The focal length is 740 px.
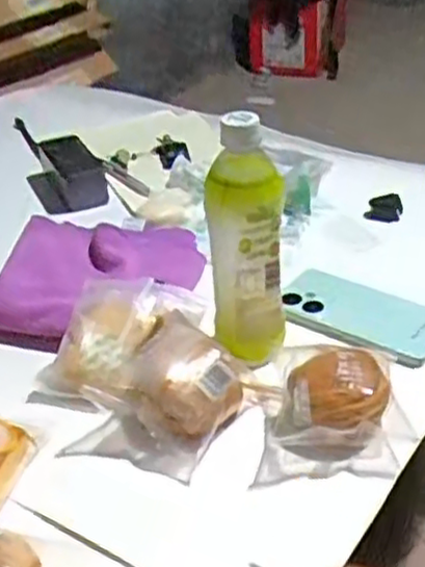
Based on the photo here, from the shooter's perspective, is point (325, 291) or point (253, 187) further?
point (325, 291)

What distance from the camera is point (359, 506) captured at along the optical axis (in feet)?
1.759

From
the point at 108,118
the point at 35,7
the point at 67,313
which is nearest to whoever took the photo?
the point at 67,313

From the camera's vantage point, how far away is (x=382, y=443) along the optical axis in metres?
0.542

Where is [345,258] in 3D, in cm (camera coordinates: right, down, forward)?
(24.2, -4.5, 134.2)

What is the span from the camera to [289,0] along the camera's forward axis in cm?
226.6

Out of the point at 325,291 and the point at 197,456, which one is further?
the point at 325,291

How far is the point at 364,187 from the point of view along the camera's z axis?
1.159 meters

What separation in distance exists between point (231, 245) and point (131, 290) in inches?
4.81

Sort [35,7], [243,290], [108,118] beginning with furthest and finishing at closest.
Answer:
1. [35,7]
2. [108,118]
3. [243,290]

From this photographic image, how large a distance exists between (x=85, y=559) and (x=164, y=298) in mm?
249

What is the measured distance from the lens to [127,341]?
64.4cm

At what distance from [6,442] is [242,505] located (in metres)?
0.185

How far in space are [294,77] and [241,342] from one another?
7.077 ft

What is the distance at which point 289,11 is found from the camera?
89.04 inches

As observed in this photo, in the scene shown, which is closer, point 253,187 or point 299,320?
point 253,187

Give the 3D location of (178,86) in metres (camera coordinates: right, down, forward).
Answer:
(-0.122, -0.708, 2.762)

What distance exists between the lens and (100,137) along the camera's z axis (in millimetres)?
1116

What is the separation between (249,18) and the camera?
7.524 ft

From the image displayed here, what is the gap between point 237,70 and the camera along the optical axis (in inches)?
100.18

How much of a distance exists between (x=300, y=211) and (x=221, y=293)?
0.249 metres

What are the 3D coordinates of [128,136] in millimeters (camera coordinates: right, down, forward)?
(-119, -208, 1087)

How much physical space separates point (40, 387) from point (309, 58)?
2.153 metres
